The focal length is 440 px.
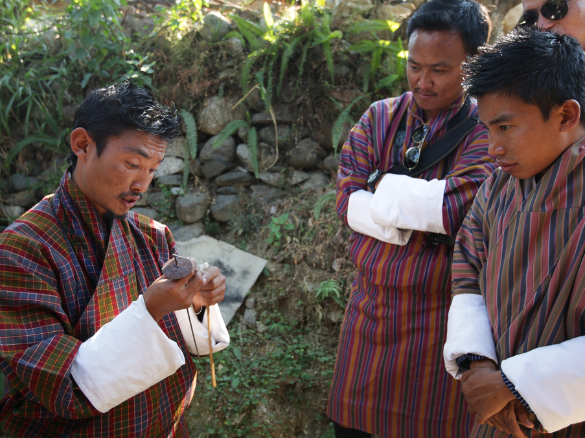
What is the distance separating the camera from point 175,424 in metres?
1.79

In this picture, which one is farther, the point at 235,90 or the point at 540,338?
the point at 235,90

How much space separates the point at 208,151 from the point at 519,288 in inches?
134

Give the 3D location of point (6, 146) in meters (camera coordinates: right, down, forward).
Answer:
(-2.98, -0.76, 4.65)

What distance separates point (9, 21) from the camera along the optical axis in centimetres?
486

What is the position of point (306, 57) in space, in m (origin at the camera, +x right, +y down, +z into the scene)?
(0.14, -1.56, 4.27)

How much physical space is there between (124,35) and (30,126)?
1.38 meters

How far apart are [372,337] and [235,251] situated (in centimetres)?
205

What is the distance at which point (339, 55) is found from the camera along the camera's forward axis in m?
4.31

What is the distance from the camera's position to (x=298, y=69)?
14.3 feet

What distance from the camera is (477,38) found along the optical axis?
6.79 ft

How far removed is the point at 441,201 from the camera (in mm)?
1921

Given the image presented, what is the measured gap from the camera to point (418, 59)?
2.09 m

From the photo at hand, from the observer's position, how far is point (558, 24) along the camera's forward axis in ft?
6.51

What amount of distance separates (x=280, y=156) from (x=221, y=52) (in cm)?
126

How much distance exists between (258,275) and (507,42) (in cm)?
274

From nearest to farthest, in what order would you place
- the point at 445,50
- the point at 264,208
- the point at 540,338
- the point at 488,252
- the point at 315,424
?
the point at 540,338, the point at 488,252, the point at 445,50, the point at 315,424, the point at 264,208

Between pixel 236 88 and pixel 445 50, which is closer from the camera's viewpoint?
pixel 445 50

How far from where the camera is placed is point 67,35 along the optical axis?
15.2 ft

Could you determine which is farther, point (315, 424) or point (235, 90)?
point (235, 90)

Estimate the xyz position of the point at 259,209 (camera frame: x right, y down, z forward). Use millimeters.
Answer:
(-312, -85, 4197)

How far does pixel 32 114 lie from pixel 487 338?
4.91 m

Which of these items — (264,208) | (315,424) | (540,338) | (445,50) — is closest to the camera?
(540,338)
